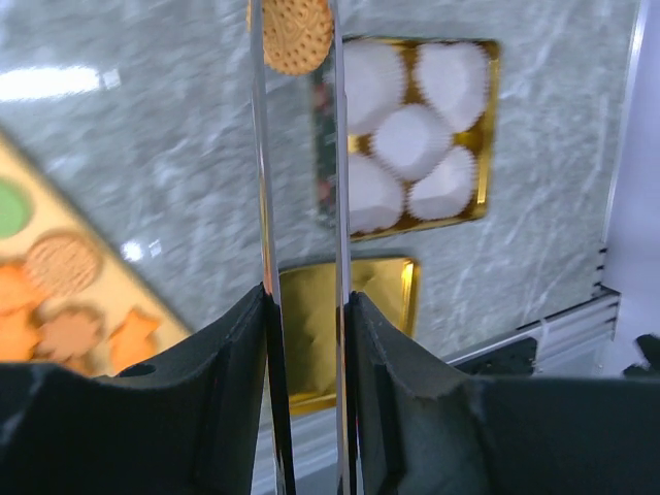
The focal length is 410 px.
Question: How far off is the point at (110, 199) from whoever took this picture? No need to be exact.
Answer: approx. 32 cm

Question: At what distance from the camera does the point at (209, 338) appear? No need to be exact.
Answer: approx. 9 cm

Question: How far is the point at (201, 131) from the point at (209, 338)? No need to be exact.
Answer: approx. 28 cm

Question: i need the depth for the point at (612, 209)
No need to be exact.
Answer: approx. 59 cm

